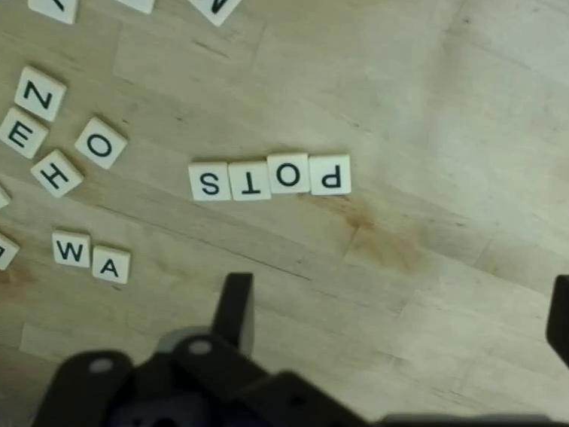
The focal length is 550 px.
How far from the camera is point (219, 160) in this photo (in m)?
0.26

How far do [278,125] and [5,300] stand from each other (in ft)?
0.63

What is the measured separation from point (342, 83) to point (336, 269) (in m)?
0.10

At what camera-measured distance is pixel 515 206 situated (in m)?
0.25

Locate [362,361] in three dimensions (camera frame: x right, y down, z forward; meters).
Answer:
(0.044, 0.084, 0.309)

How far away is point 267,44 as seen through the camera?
0.762ft

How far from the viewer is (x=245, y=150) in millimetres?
256

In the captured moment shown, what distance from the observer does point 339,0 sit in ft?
0.73

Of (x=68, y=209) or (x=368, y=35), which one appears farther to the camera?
(x=68, y=209)

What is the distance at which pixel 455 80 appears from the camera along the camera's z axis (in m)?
0.23

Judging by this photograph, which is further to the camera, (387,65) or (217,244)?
(217,244)

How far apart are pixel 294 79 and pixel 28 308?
203mm

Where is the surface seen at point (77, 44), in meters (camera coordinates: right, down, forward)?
(-0.088, -0.072, 0.241)

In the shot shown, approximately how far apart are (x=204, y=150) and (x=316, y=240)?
70 mm

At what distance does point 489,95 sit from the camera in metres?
0.23

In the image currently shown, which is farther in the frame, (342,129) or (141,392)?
(342,129)

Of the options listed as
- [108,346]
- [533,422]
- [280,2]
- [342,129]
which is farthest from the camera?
[108,346]

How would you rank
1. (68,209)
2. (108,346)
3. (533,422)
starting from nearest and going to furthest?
(533,422), (68,209), (108,346)

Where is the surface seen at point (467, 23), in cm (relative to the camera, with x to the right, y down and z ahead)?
(7.2, -7.5, 22.0)

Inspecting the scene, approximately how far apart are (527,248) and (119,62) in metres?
0.21

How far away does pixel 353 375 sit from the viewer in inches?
12.40

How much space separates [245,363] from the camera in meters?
0.11

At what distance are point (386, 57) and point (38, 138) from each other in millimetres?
162
